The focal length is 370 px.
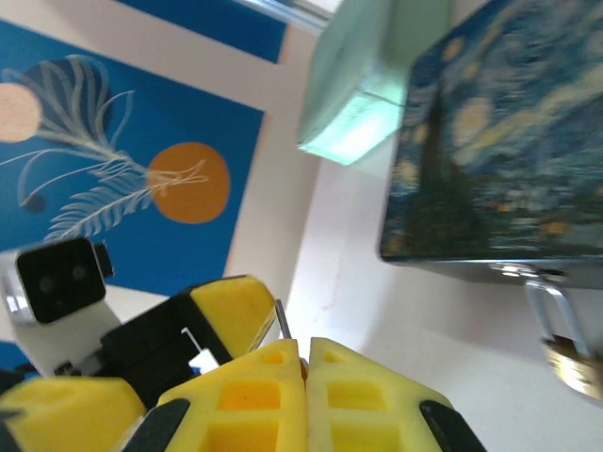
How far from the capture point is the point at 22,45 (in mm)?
662

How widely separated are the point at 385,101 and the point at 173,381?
0.37m

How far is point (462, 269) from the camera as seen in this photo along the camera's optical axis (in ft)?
0.80

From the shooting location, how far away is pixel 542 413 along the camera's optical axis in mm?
227

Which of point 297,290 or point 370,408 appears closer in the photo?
point 370,408

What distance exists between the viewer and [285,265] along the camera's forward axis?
2.580 feet

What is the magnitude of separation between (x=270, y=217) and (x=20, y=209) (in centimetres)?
45.5

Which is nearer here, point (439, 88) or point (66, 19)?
point (439, 88)

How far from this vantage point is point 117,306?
690 millimetres

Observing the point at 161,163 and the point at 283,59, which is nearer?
the point at 161,163

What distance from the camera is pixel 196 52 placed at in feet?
2.47

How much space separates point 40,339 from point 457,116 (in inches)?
11.13

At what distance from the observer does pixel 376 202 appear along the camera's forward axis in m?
0.50

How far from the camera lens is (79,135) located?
0.68 metres

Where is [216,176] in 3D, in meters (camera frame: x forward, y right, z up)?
(0.753, -0.170, 0.101)

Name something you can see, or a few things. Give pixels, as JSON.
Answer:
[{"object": "key", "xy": [281, 321]}]

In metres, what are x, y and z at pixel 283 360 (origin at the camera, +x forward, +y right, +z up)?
(0.080, -0.004, -0.029)

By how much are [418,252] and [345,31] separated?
421 millimetres
